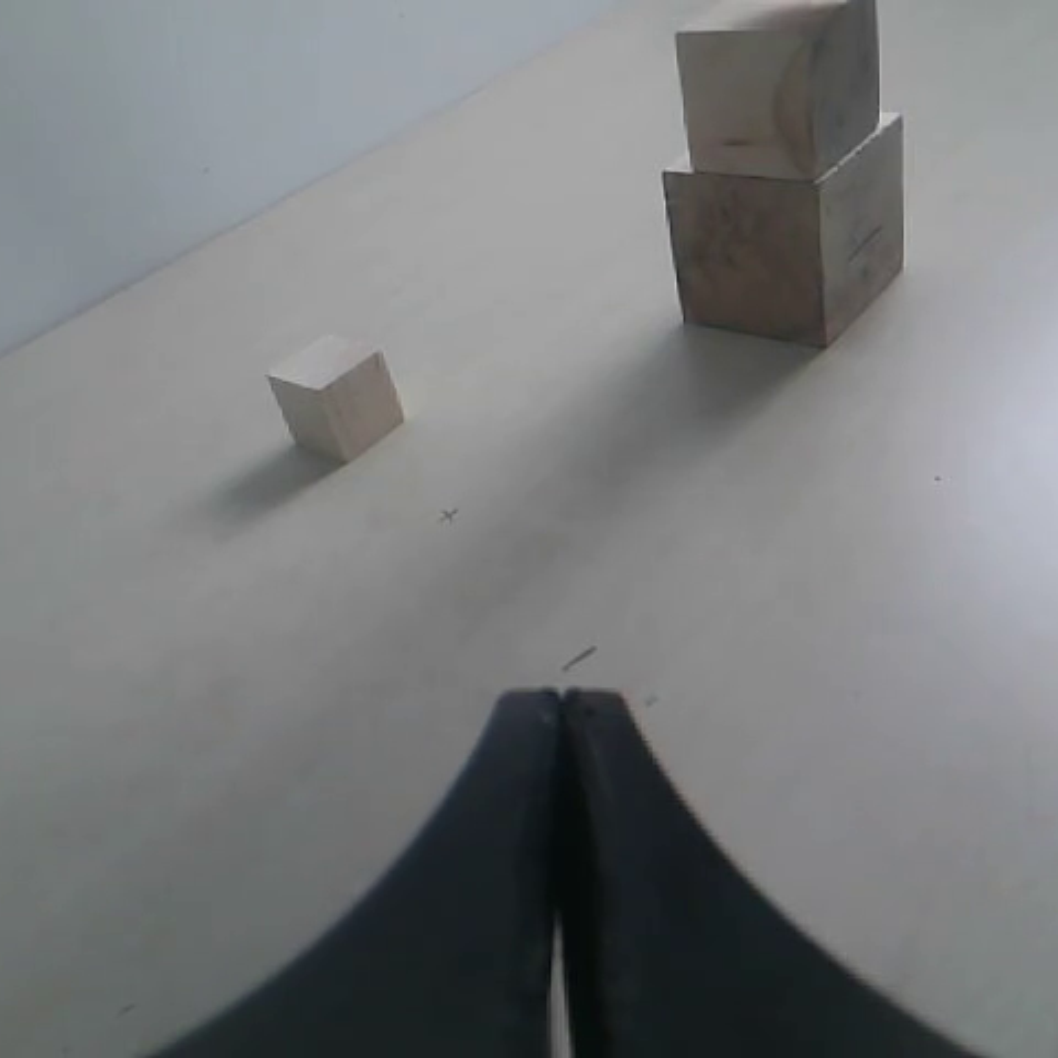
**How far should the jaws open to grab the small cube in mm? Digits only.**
55

